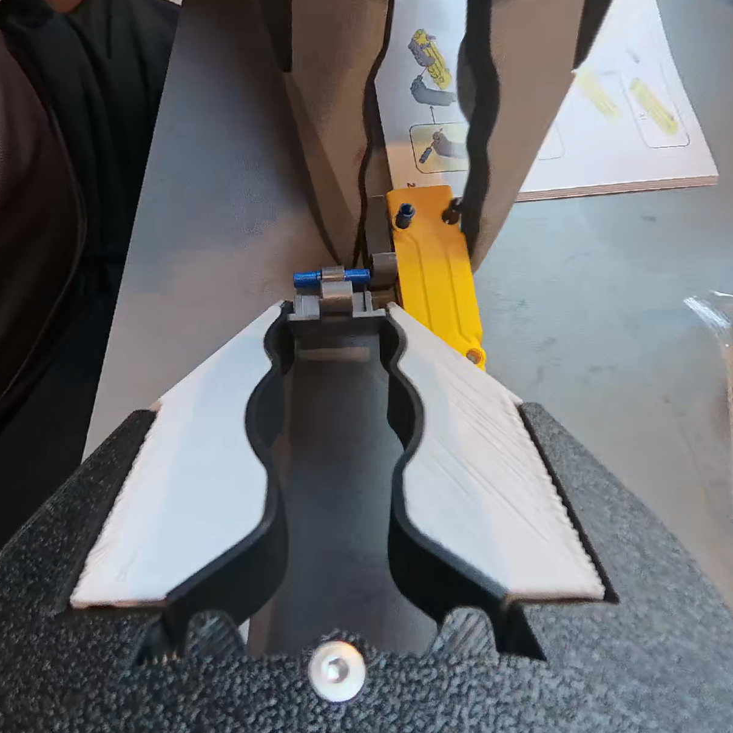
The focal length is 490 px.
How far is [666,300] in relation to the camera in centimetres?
17.9

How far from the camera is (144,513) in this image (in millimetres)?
72

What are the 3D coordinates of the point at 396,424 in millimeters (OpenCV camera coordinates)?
(6, 13, 113)

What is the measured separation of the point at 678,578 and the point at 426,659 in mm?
38

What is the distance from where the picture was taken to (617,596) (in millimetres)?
65

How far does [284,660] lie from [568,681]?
0.098 feet

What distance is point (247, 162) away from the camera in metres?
0.18

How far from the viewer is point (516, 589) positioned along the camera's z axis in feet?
0.21

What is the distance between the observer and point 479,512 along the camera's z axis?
7.6cm

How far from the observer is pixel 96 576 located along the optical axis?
0.06 metres

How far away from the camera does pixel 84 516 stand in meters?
0.07

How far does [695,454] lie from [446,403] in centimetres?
11.2

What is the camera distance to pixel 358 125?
0.445 feet

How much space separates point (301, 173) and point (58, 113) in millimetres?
220

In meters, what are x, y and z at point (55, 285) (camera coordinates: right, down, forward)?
(-0.173, -0.045, 0.260)

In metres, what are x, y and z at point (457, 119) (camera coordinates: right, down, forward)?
(0.035, -0.099, 0.196)
